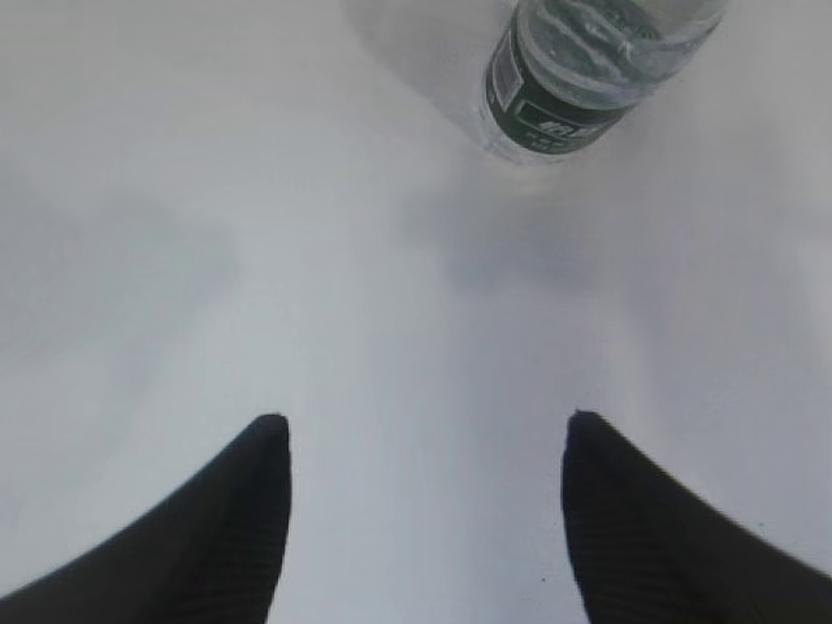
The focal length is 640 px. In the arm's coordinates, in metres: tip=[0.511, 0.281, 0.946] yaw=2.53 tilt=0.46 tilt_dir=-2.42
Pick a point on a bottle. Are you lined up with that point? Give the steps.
Bottle: pixel (573, 64)
Where the gripper would land: (380, 392)
Offset right in the image ≈ 0.053 m
Offset up in the image ≈ 0.107 m
Image right, in the arm's axes = (cos(yaw), sin(yaw)) = (cos(2.53), sin(2.53)) = (-0.819, 0.574)
Image up, in the arm's axes = (-sin(yaw), cos(yaw)) = (-0.574, -0.819)
Move = offset right · image right + offset up · image up = 0.053 · (-0.819, 0.574) + 0.107 · (-0.574, -0.819) = (-0.105, -0.057) m
Target = tip + move = (0.511, 0.281) + (-0.105, -0.057) = (0.406, 0.224) m
Distance to move = √((-0.105)² + (-0.057)²) = 0.119 m
Lined up (within 0.02 m)? 0.119 ≥ 0.02, so no
